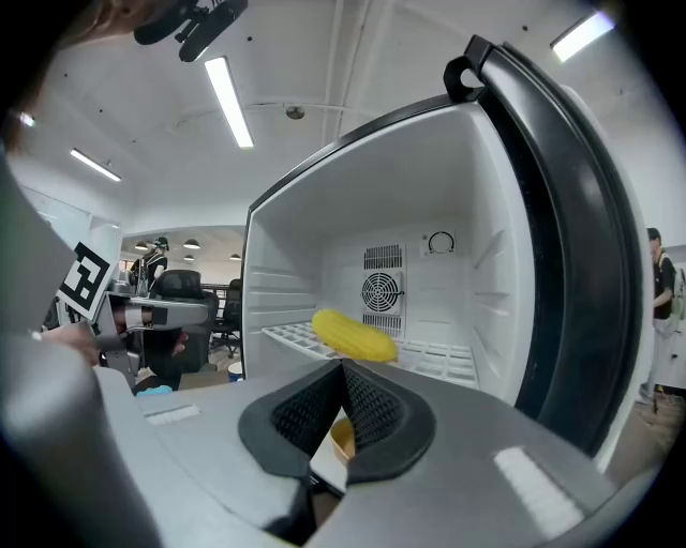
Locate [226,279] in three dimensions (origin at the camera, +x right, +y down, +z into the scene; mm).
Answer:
(-2959, 161, 3610)

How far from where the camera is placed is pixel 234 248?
138.89 inches

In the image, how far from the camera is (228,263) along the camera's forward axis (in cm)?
364.3

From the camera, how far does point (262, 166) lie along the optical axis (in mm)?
2261

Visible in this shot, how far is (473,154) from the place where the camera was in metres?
0.10

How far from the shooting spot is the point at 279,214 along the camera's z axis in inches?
11.46

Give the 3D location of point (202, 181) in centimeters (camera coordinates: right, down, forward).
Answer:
(-251.5, -164.9, 211.2)

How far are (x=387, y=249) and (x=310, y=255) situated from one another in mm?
196

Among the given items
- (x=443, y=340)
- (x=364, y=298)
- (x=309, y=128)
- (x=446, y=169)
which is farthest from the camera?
(x=309, y=128)

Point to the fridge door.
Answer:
[557,215]

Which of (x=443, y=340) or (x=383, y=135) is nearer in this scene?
(x=383, y=135)

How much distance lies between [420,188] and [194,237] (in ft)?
16.18

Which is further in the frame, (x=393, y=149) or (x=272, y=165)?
(x=272, y=165)

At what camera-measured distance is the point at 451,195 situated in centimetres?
18.9

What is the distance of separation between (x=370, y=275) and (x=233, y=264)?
14.358 ft

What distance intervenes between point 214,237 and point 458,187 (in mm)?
4591

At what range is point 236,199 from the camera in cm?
246.5

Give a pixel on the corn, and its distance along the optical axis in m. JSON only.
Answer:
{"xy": [354, 335], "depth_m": 0.196}

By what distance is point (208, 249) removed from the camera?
11.032ft
